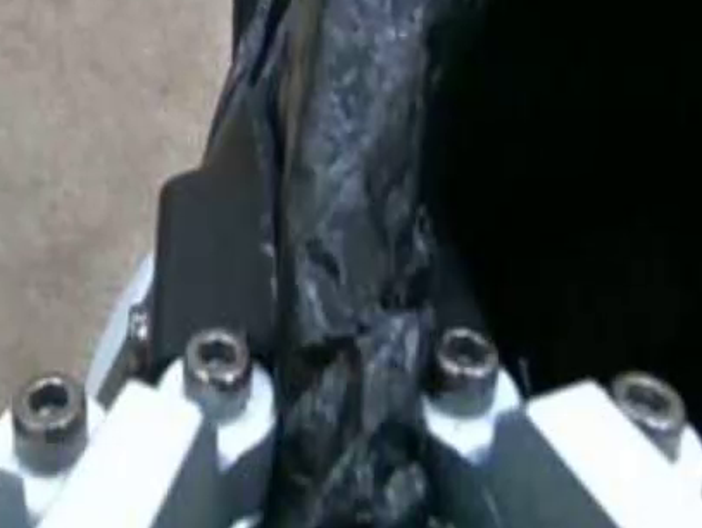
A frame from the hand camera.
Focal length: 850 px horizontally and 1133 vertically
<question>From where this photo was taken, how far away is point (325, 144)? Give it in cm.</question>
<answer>It's roughly 10.4 cm from the lens.</answer>
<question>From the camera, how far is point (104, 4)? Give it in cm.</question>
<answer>Roughly 59.5 cm.</answer>
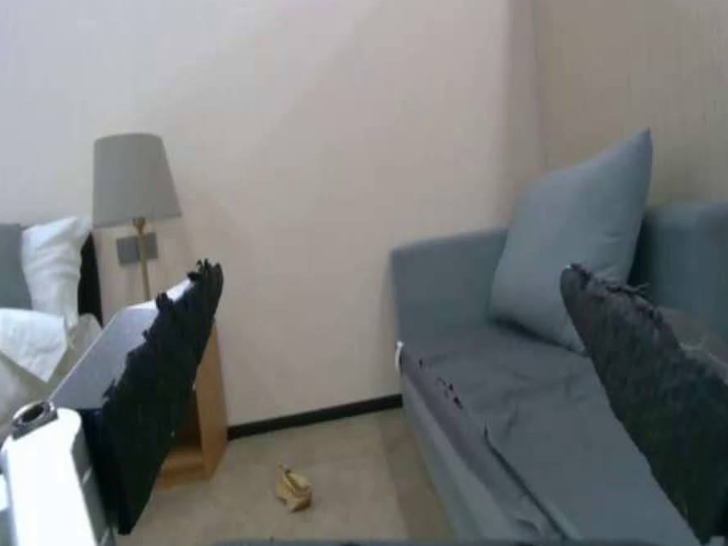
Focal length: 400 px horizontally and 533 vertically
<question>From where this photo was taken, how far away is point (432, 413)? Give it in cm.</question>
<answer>It's roughly 111.0 cm from the lens.</answer>
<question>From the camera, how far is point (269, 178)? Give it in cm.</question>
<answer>Roughly 184.5 cm.</answer>
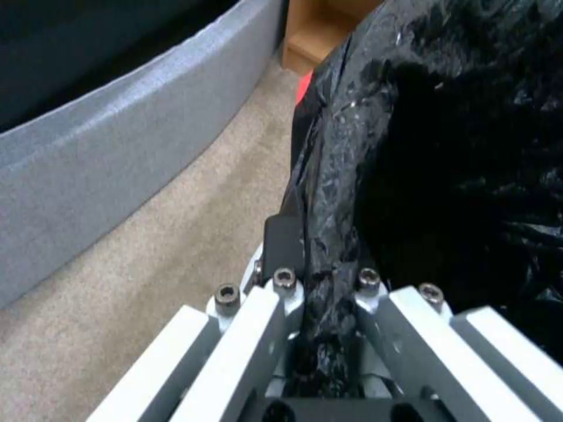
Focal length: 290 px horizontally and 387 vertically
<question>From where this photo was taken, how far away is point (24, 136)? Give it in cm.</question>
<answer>It's roughly 36.2 cm from the lens.</answer>
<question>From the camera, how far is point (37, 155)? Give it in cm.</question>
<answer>Roughly 36.8 cm.</answer>
